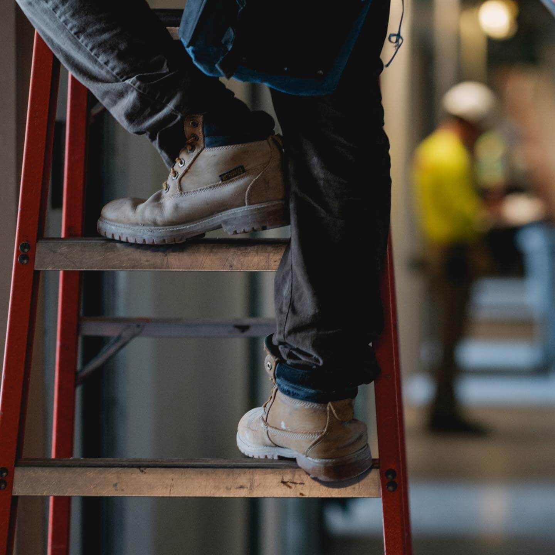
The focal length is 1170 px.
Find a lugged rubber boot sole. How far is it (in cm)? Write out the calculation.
Location: (203, 225)
Edge pixels: (100, 233), (288, 214)
Size in the image = sqrt((288 - 100)^2 + (233 - 214)^2) = 189 px
Real size ≈ 27.1 cm
Depth = focal length * real size / size in the image = 1170 * 27.1 / 189 = 167.8 cm
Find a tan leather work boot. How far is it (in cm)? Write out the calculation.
Location: (205, 194)
Edge pixels: (99, 229), (282, 167)
Size in the image = sqrt((282 - 99)^2 + (229 - 167)^2) = 193 px
Real size ≈ 27.7 cm
Depth = focal length * real size / size in the image = 1170 * 27.7 / 193 = 167.9 cm
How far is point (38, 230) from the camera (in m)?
1.686
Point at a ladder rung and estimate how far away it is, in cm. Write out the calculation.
Location: (177, 478)
Edge pixels: (16, 475), (377, 483)
Size in the image = sqrt((377 - 16)^2 + (483 - 475)^2) = 361 px
Real size ≈ 50.1 cm
Depth = focal length * real size / size in the image = 1170 * 50.1 / 361 = 162.4 cm
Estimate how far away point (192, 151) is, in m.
1.669
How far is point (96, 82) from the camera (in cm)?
163.9
